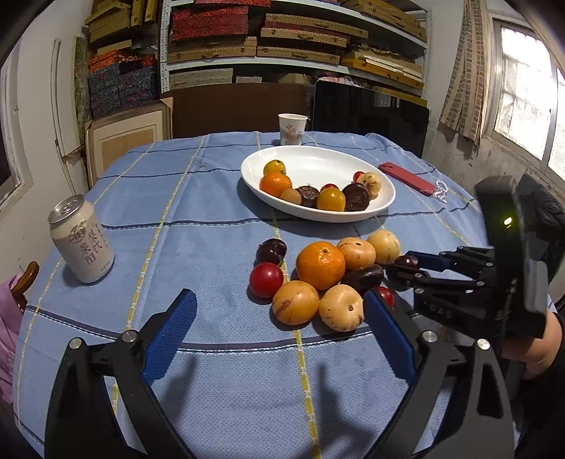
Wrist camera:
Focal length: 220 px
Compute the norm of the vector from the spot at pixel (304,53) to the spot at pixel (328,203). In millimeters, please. 1291 mm.
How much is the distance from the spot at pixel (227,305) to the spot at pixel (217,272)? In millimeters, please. 42 mm.
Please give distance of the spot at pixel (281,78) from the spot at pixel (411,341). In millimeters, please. 1504 mm.
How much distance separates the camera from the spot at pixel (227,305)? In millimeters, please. 188 mm.
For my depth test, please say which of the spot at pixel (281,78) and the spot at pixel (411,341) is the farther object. The spot at pixel (281,78).
